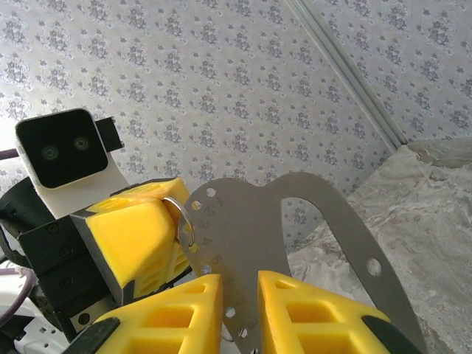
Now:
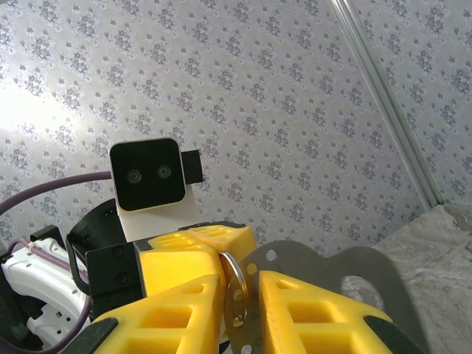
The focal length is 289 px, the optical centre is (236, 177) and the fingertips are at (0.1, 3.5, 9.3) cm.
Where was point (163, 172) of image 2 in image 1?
[80, 144]
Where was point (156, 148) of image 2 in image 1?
[68, 120]
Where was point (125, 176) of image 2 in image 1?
[40, 154]
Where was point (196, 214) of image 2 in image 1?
[121, 179]
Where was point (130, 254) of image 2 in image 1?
[67, 228]
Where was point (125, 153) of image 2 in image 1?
[34, 129]
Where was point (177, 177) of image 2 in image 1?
[96, 146]
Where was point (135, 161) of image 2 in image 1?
[47, 137]
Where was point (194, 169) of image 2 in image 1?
[110, 137]
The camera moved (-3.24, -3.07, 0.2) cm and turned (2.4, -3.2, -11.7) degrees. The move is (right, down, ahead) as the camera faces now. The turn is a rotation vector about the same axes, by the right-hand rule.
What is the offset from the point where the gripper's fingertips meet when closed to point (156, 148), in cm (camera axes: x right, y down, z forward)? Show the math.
Same point in image 1: (68, 120)
Lens distortion: small
Without the rotation = (68, 120) rotated by (-2.4, 3.2, 11.7) degrees = (103, 104)
Shift in x = 103 − 156 = -53 px
Pixels from centre = 103 − 236 = -133 px
Depth = (focal length × move right − pixels from centre × move ahead) / shift = (289 × (-3.24) − (-133) × 0.2) / (-53) = (-936.36 − (-26.6)) / (-53) = -909.76 / (-53) = 17.2 cm
Right of the camera = (x − centre x) × depth / focal length = (156 − 236) × 17.2 / 289 = -4.8 cm
Down from the camera = (y − centre y) × depth / focal length = (148 − 177) × 17.2 / 289 = -1.7 cm
From the fingertips = (right, down, depth) − fingertips = (-4.8, -1.7, 17.2) − (0.1, 3.5, 9.3) = (-4.9, -5.2, 7.9) cm
Is that point where the fingertips would close? no
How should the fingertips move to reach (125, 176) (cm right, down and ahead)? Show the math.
Same point in image 1: (40, 154)
Lens distortion: small
Without the rotation = (40, 154) rotated by (-2.4, 3.2, 11.7) degrees = (71, 131)
Shift in x = 71 − 125 = -54 px
Pixels from centre = 71 − 236 = -165 px
Depth = (focal length × move right − pixels from centre × move ahead) / shift = (289 × (-3.24) − (-165) × 0.2) / (-54) = (-936.36 − (-33)) / (-54) = -903.36 / (-54) = 16.7 cm
Right of the camera = (x − centre x) × depth / focal length = (125 − 236) × 16.7 / 289 = -6.4 cm
Down from the camera = (y − centre y) × depth / focal length = (176 − 177) × 16.7 / 289 = -0.1 cm
From the fingertips = (right, down, depth) − fingertips = (-6.4, -0.1, 16.7) − (0.1, 3.5, 9.3) = (-6.5, -3.6, 7.4) cm
Is that point where the fingertips would close? no
